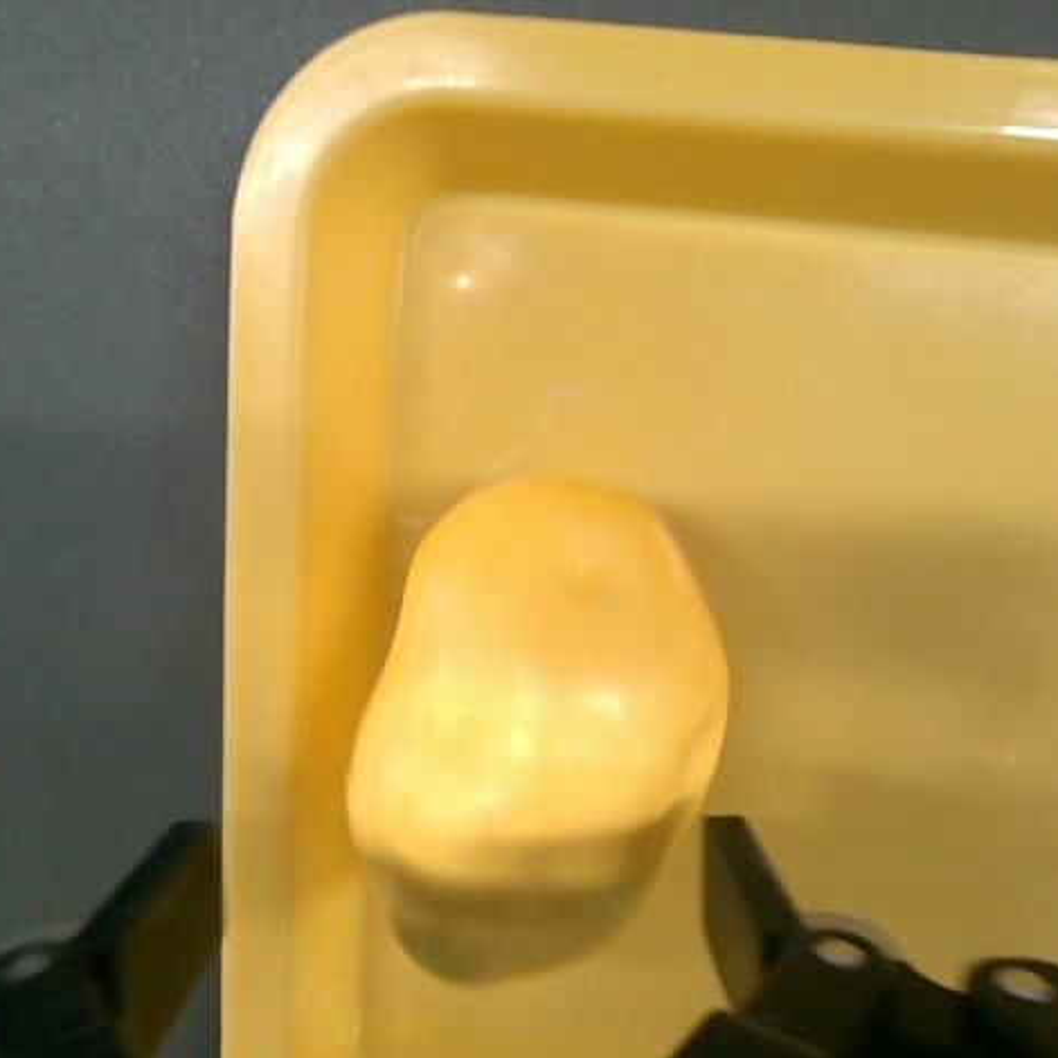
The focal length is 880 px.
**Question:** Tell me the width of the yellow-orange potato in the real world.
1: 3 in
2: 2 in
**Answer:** 1: 3 in

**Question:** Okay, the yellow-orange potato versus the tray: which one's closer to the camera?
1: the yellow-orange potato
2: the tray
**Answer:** 1: the yellow-orange potato

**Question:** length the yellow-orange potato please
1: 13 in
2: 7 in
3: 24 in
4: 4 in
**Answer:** 4: 4 in

